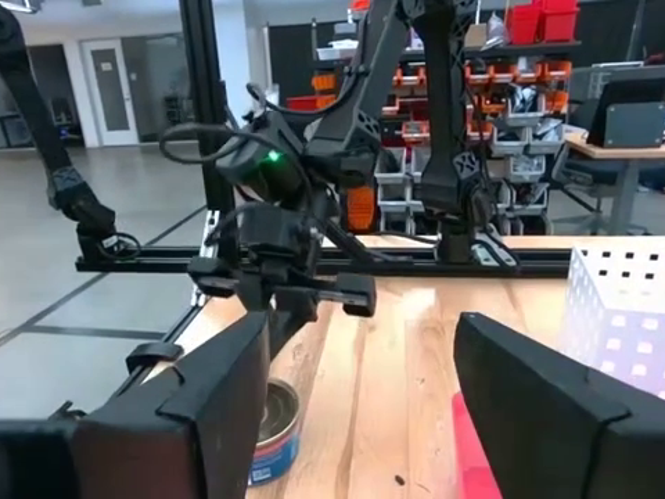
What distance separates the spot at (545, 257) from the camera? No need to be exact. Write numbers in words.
seventy centimetres
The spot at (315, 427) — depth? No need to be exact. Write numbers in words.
forty centimetres
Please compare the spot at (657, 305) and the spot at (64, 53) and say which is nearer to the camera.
the spot at (657, 305)
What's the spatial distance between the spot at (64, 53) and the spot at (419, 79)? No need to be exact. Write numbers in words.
four hundred forty-eight centimetres
